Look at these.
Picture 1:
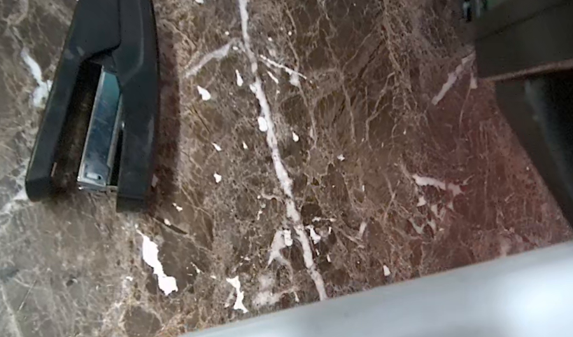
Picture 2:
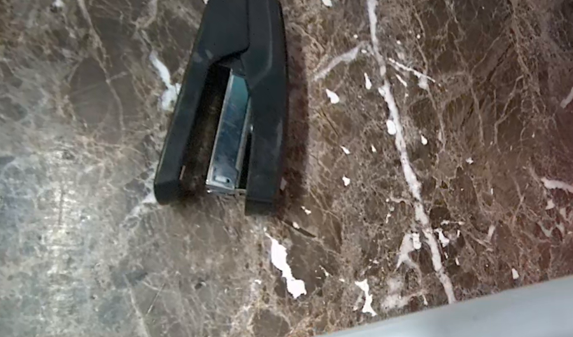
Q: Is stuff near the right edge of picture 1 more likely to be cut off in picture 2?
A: yes
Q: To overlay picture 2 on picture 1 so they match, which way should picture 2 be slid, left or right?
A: left
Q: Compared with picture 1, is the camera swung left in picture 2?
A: yes
